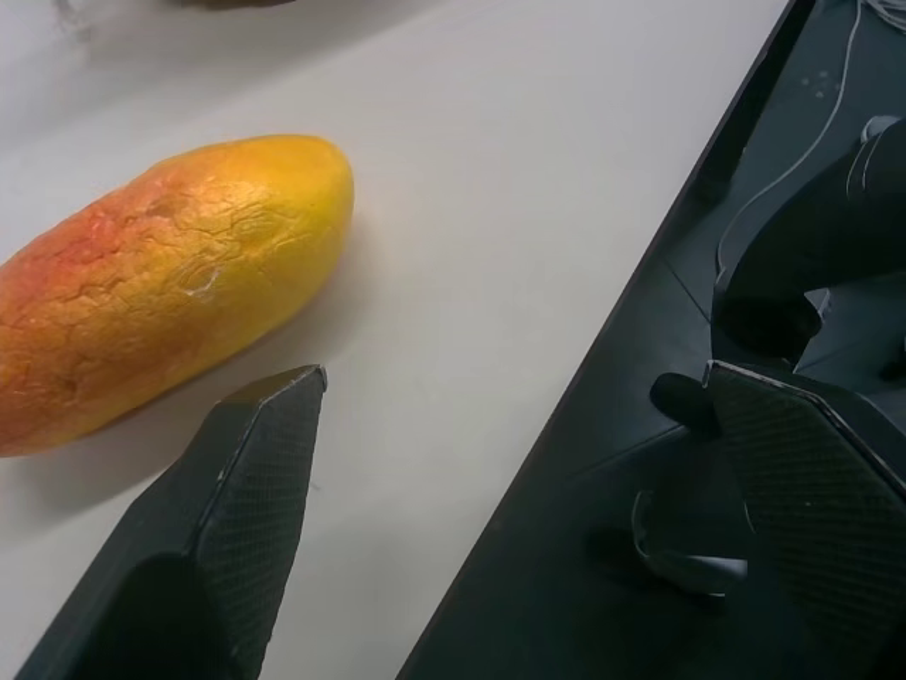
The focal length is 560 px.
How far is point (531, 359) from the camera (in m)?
0.146
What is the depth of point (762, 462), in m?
0.084
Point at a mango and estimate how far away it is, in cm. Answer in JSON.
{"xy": [164, 276], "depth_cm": 11.9}
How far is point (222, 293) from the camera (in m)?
0.125
